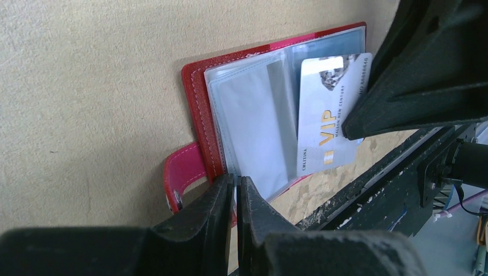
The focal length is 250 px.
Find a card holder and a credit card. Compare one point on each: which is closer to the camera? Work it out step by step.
Card holder: pixel (204, 152), depth: about 13.6 cm
Credit card: pixel (334, 77), depth: about 16.1 cm
Depths: 13.6 < 16.1
Closer: card holder
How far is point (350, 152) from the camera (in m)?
0.20
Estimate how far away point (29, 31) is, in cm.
9.0
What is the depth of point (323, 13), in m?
0.18
